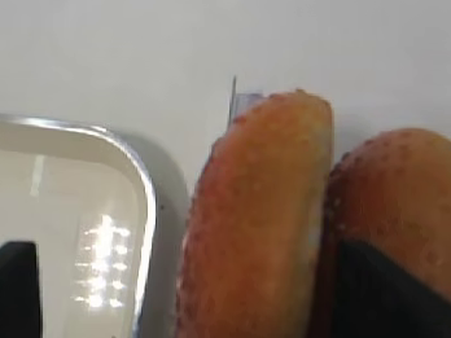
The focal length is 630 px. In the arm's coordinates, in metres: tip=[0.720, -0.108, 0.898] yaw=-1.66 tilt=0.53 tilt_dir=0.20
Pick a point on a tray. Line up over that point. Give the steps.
Tray: pixel (0, 263)
Where the gripper would land: (188, 280)
Offset right in the image ~ -0.028 m
Offset up in the image ~ 0.005 m
Image right, in the arm's axes = (cos(yaw), sin(yaw)) = (cos(-1.66), sin(-1.66)) = (-0.089, -0.996)
Image up, in the arm's axes = (-sin(yaw), cos(yaw)) = (0.996, -0.089)
Move = offset right * image right + offset up * image up = -0.028 * (-0.089, -0.996) + 0.005 * (0.996, -0.089) = (0.007, 0.027) m
Target = tip + move = (0.720, -0.108) + (0.007, 0.027) = (0.727, -0.081) m
Distance to move = sqrt(0.007**2 + 0.027**2) = 0.028 m
Lined up before the move (within 0.02 m)? 0.028 >= 0.02, so no
